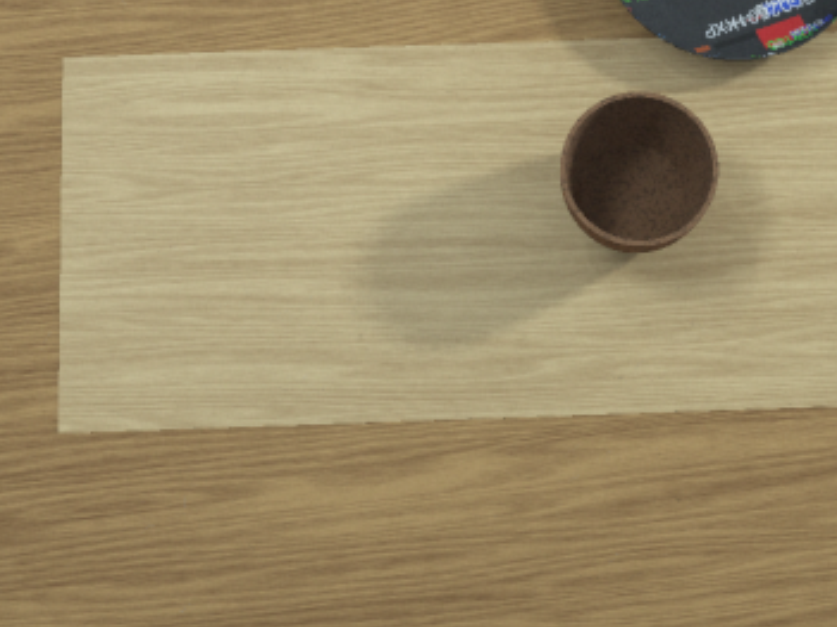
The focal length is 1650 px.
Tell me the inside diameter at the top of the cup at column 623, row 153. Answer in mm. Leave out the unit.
73

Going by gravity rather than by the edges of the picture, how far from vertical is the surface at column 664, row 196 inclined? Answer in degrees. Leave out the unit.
90

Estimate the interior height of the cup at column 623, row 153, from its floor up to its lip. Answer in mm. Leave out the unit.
56

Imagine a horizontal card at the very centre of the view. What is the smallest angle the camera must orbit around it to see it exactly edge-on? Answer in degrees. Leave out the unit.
81

